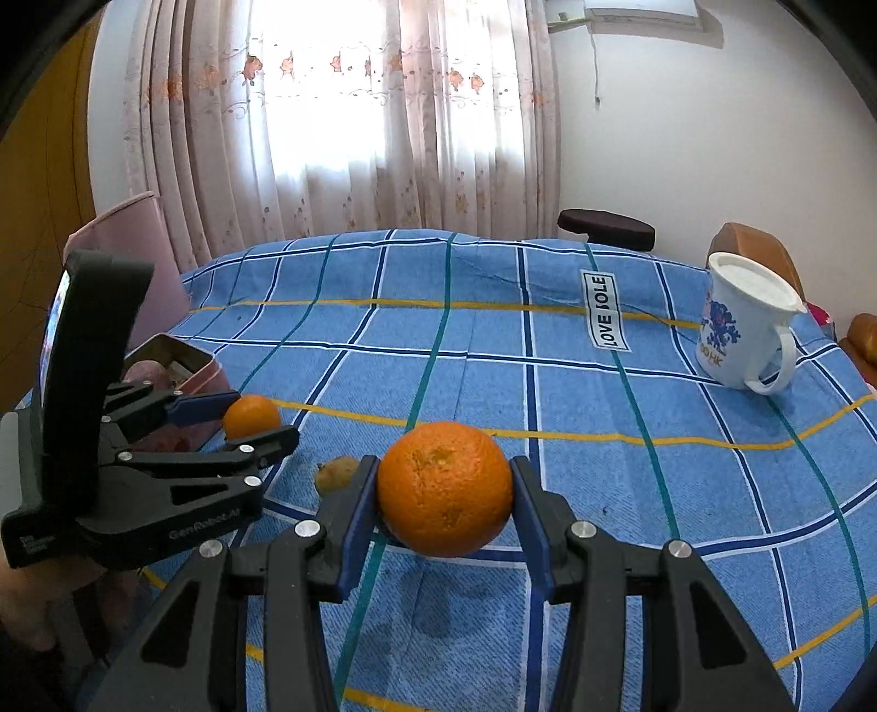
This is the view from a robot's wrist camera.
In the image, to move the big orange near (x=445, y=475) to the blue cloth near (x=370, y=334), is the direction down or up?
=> Up.
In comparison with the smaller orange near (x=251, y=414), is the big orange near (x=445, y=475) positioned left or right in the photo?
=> Right.
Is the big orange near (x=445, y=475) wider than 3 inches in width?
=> No.
